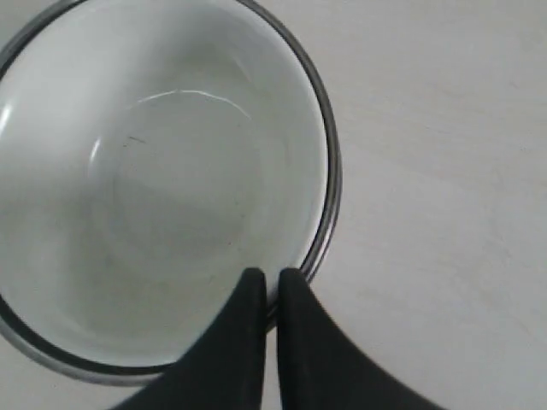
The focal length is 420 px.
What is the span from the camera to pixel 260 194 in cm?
19.2

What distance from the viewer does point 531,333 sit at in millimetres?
182

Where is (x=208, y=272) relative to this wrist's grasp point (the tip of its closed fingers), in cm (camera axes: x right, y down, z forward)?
(-2.8, 0.6, 6.8)

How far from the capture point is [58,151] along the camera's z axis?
0.18 metres

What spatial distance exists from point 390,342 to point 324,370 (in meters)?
0.13

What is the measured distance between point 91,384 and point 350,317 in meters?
0.13

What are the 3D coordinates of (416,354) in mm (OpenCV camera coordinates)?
(64, 74, 187)

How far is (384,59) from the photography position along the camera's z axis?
0.718ft

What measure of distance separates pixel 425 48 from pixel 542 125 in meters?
0.07

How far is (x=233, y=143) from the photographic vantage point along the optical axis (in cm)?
19.9

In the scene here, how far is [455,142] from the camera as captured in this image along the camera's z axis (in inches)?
8.02

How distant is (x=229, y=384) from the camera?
6.5 cm

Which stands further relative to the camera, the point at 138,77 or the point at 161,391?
the point at 138,77

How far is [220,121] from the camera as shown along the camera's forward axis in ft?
0.65

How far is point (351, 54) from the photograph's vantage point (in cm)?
22.3

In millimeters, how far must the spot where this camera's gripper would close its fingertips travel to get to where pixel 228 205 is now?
83

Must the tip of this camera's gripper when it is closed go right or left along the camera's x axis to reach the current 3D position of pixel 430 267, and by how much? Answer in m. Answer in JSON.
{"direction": "right", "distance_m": 0.073}

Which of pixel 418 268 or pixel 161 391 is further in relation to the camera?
pixel 418 268

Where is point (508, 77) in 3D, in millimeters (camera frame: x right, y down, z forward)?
(115, -54, 206)

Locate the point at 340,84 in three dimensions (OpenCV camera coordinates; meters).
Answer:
(0.036, -0.054, 0.220)

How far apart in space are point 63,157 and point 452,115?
180mm

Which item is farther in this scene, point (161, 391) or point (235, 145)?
point (235, 145)

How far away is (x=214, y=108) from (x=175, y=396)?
0.15 metres

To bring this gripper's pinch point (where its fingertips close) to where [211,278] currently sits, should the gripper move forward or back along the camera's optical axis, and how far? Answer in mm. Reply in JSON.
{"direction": "forward", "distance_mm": 65}

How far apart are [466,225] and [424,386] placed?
0.240ft
